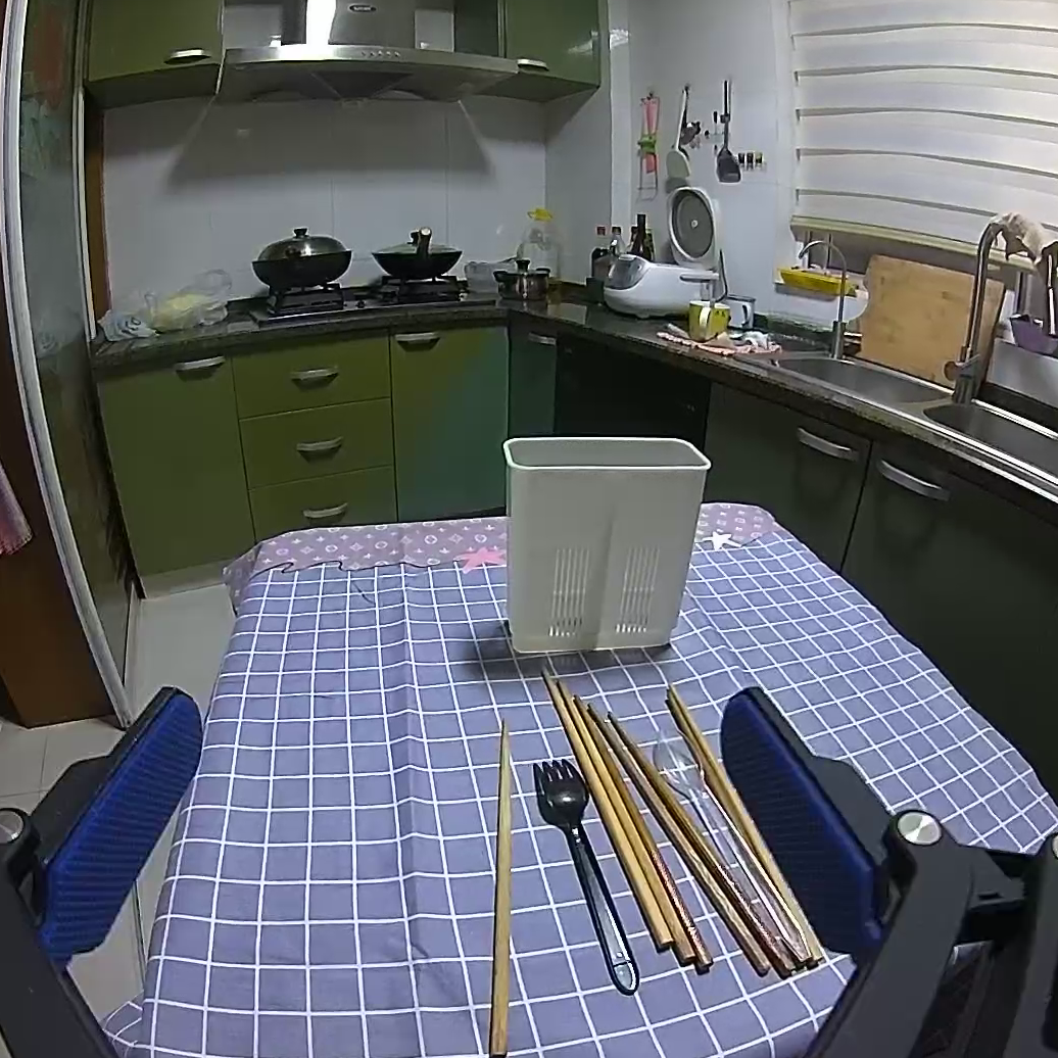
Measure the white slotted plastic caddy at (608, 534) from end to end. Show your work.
Actual span ≈ 16.5 cm
Edge pixels: (606, 438), (612, 647)
Apparent span = √((612 − 606)² + (647 − 438)²) = 209 px
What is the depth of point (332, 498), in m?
1.964
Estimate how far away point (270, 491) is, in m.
1.866
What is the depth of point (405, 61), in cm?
154.1
